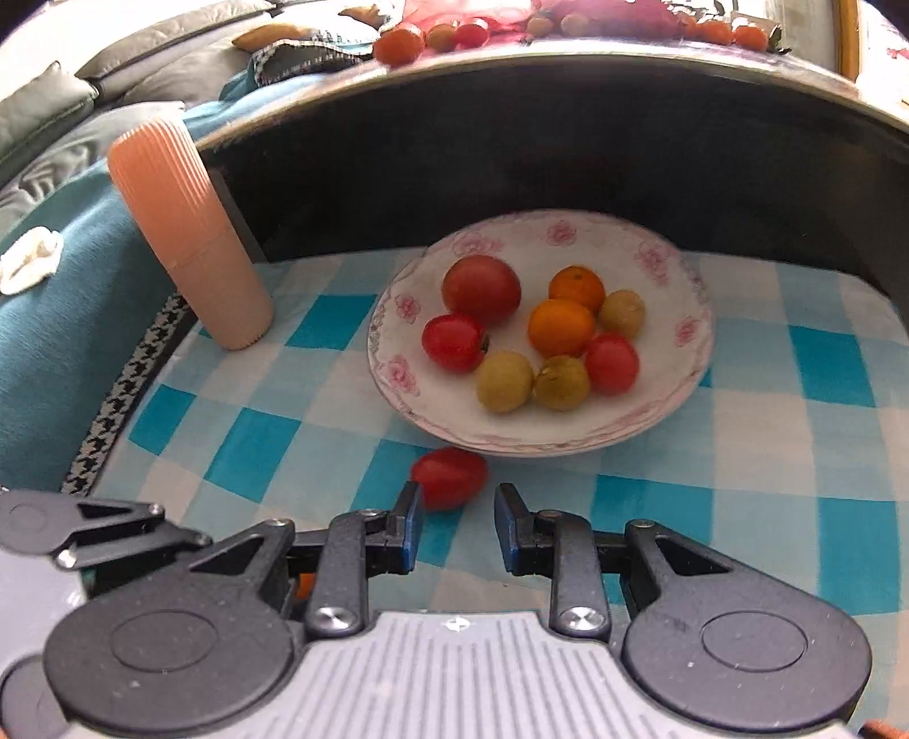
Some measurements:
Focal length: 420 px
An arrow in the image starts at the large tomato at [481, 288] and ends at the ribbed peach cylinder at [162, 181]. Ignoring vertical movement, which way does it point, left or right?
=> left
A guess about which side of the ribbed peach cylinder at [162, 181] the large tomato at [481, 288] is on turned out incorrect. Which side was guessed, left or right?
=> left
